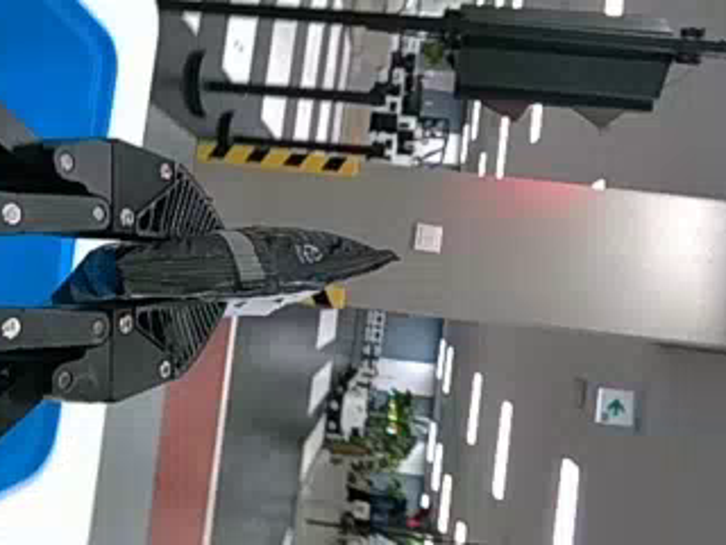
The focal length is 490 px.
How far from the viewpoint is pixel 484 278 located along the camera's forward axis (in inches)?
89.14

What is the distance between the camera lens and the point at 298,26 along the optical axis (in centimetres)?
385.5

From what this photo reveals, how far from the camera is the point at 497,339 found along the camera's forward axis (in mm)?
7735

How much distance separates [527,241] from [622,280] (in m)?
0.467

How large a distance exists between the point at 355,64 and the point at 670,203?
5.848m

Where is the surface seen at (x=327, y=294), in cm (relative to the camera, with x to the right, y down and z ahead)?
(-16.3, 10.1, 231.7)

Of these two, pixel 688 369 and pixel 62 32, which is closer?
pixel 62 32

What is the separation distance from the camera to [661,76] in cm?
160.5

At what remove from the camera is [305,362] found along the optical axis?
6203 mm

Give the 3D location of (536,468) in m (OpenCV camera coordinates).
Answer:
(1.798, 2.036, 5.010)

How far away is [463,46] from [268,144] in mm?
1359

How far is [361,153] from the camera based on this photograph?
2798 millimetres

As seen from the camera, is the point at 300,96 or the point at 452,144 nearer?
the point at 300,96

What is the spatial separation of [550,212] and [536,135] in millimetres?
4758

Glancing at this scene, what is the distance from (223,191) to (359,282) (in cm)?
79.4

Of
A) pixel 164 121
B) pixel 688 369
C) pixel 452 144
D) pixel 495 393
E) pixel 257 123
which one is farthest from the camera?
pixel 452 144

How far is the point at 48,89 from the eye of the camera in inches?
13.85

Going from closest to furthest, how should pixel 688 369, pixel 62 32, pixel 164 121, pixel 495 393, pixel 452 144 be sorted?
pixel 62 32, pixel 164 121, pixel 688 369, pixel 495 393, pixel 452 144

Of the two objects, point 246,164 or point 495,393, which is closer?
point 246,164

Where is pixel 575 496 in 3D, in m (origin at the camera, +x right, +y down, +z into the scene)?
(1.732, 1.828, 3.930)

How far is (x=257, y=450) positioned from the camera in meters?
4.353

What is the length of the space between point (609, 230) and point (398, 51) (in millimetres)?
8111

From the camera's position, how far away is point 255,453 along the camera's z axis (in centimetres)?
424.4
